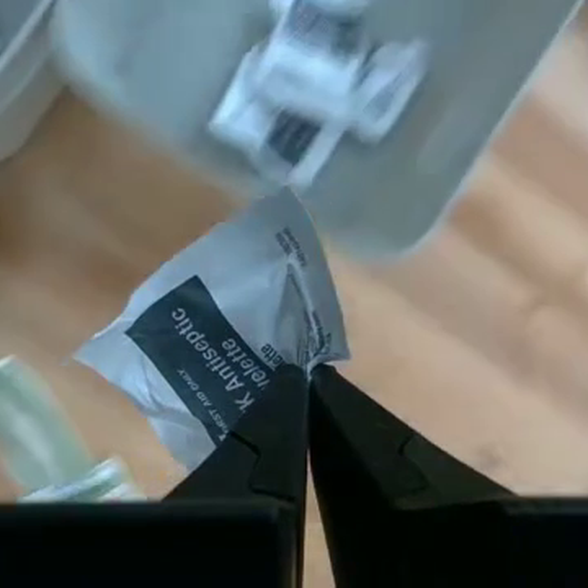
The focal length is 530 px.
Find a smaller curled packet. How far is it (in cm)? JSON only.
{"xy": [231, 316], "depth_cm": 10.2}
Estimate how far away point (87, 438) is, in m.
0.257
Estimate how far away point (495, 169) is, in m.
0.265
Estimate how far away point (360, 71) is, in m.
0.232
